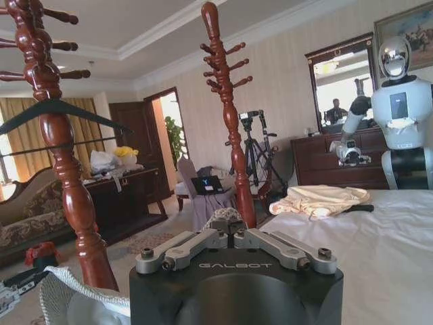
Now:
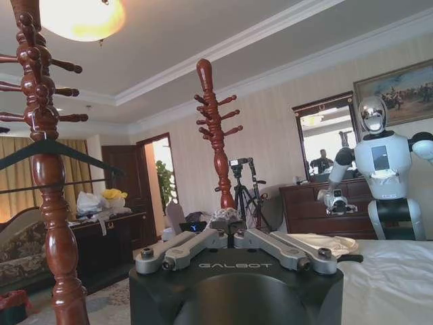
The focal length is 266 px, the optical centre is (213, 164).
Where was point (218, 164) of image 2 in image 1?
[228, 117]
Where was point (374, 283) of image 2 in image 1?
[384, 231]
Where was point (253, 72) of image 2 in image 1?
[263, 16]
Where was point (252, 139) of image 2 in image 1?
[262, 90]
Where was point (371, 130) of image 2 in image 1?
[391, 75]
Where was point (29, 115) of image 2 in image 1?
[29, 73]
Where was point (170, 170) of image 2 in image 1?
[180, 125]
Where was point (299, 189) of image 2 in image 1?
[310, 141]
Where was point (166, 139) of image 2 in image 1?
[173, 93]
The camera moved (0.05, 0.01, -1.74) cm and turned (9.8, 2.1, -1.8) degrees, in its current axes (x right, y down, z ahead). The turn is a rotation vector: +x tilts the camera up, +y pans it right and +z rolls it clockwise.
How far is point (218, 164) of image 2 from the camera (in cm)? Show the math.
In image 1: (228, 117)
Lens distortion: small
With the camera's turn undone = (228, 117) rotated by (-9.8, -2.1, 1.8) degrees = (219, 163)
Parallax in x = 219 − 218 = 1 px, too small to triangulate
Depth ≈ 148.2 cm
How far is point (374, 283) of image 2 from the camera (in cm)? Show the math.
In image 1: (384, 231)
Lens distortion: small
With the camera's turn undone = (384, 231) rotated by (-9.8, -2.1, 1.8) degrees = (378, 285)
Parallax in x = 378 − 374 = 4 px, too small to triangulate
Depth ≈ 99.8 cm
